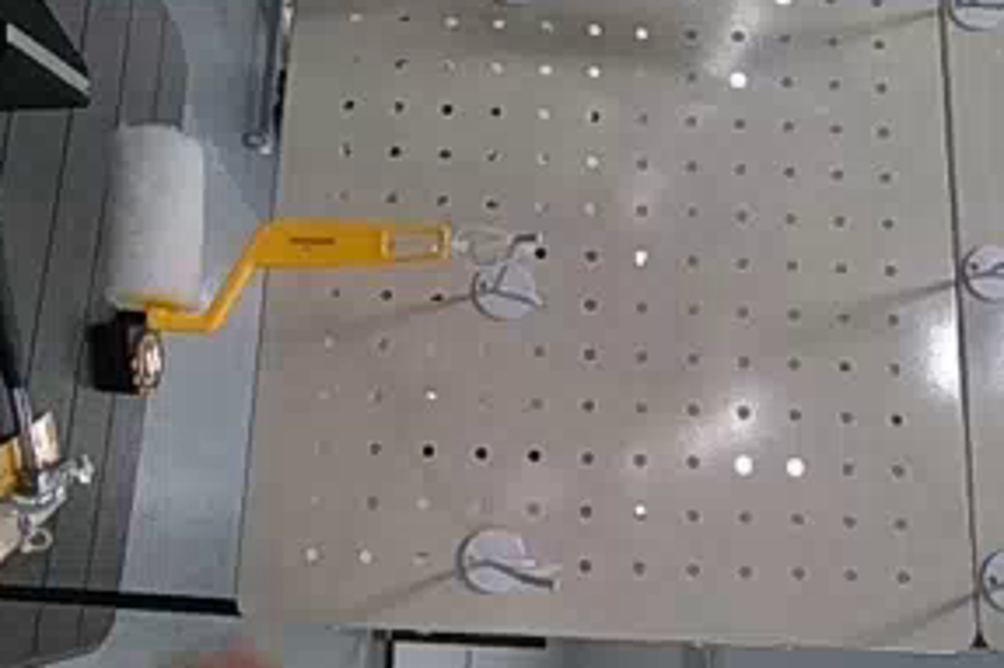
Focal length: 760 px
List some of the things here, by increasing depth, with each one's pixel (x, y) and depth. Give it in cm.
- yellow paint roller: [173, 201]; 33.8 cm
- metal pegboard hook: [491, 561]; 39.8 cm
- metal pegboard hook: [508, 292]; 42.5 cm

